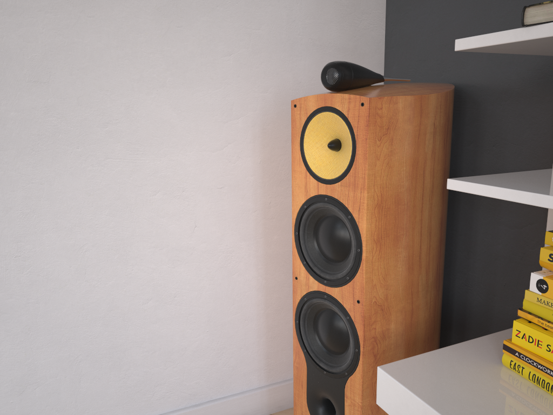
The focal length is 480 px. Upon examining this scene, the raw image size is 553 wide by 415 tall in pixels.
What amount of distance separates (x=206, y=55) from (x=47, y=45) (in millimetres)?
388

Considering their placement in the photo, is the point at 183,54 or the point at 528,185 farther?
the point at 183,54

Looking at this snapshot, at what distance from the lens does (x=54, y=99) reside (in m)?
1.16

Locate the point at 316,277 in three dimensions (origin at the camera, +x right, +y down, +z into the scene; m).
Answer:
(0.10, 0.17, 1.16)

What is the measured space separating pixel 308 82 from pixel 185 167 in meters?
0.45

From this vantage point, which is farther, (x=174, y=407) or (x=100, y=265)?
(x=174, y=407)

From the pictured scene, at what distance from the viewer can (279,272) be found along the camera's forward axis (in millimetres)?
1515

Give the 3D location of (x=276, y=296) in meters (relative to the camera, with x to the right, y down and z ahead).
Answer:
(0.00, 0.28, 1.53)

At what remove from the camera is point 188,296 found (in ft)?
4.59

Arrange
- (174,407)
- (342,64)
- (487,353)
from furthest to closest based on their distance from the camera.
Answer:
(174,407), (342,64), (487,353)

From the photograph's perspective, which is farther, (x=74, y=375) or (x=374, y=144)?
(x=74, y=375)

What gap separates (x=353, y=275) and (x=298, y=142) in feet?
1.11

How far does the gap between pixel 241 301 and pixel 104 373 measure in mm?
433

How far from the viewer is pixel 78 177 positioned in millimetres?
1217

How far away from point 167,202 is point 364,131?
1.99ft

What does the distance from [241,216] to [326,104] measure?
50cm

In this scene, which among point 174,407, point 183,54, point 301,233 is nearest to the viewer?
point 301,233

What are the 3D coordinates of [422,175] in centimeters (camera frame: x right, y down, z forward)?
(33, -7, 108)

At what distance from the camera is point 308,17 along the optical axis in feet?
4.60

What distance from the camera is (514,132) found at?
1134 millimetres

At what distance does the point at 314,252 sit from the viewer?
118 cm

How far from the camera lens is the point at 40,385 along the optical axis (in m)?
1.27

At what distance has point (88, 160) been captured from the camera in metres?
1.22
